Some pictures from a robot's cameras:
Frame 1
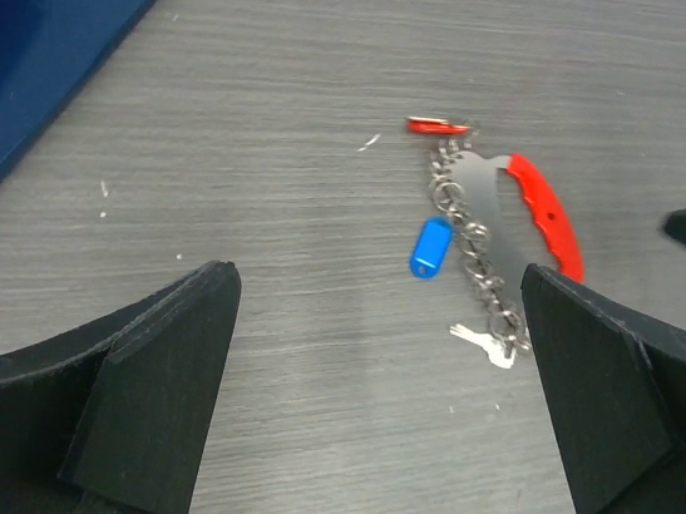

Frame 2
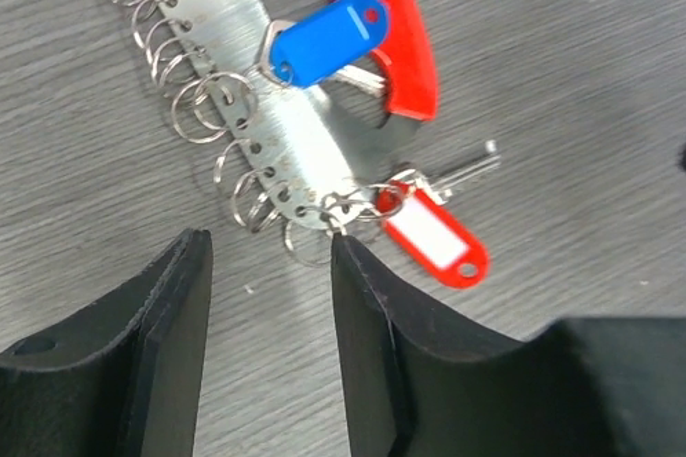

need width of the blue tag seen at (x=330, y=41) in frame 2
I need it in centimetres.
Around 2.2 cm.
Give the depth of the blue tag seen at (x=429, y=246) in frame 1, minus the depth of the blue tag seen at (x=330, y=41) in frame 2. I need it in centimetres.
16.6 cm.
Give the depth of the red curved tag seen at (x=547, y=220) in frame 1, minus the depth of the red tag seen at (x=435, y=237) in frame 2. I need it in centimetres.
18.9 cm.
